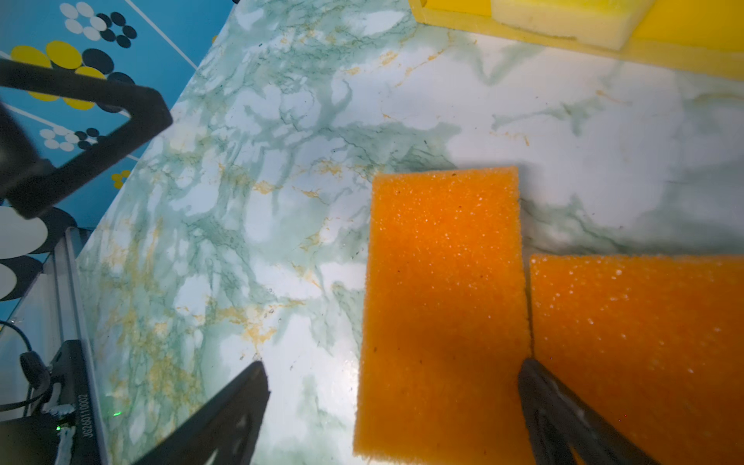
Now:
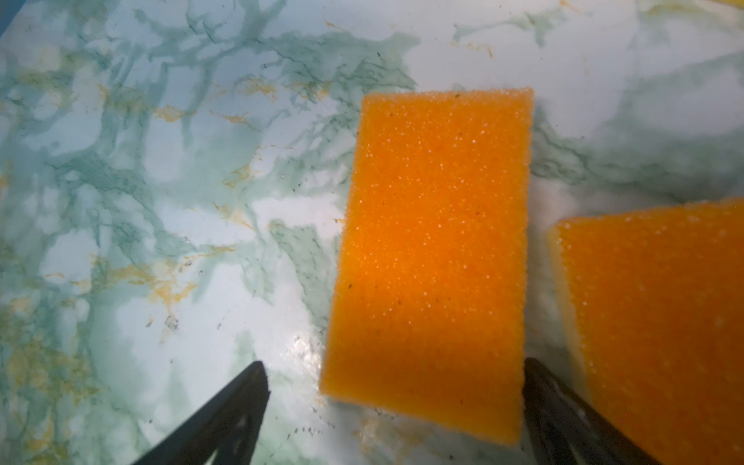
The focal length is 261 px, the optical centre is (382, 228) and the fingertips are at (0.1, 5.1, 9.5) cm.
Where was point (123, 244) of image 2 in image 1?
[227, 289]
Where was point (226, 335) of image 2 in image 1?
[296, 376]
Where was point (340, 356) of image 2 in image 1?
[371, 417]
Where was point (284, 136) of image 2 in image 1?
[346, 210]
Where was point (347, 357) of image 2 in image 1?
[377, 417]
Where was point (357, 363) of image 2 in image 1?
[387, 422]
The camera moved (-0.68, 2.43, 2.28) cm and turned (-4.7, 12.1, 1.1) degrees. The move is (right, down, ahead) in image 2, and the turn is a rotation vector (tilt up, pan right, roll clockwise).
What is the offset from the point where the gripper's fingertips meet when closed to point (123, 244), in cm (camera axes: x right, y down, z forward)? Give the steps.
Same point in image 1: (227, 289)
Lens distortion: small, but non-square pixels can throw off triangulation
Depth ≈ 16.4 cm
Right of the camera = (x - centre x) × depth / focal length = (123 - 382) × 16.4 / 261 = -16.3 cm
Down from the camera = (y - centre y) × depth / focal length = (244 - 228) × 16.4 / 261 = 1.0 cm
From the fingertips = (right, down, depth) - fingertips = (-16.3, 1.0, 16.4) - (0.1, 5.1, 9.5) = (-16.4, -4.1, 6.9) cm
Would the fingertips close on that exact spot? no
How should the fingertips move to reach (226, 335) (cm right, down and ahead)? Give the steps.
Same point in image 1: (296, 376)
Lens distortion: small, but non-square pixels can throw off triangulation
Depth ≈ 13.5 cm
Right of the camera ≈ -8.1 cm
Down from the camera ≈ 5.2 cm
From the fingertips = (right, down, depth) - fingertips = (-8.1, 5.2, 13.5) - (0.1, 5.1, 9.5) = (-8.2, 0.1, 4.0) cm
Would the fingertips close on that exact spot? no
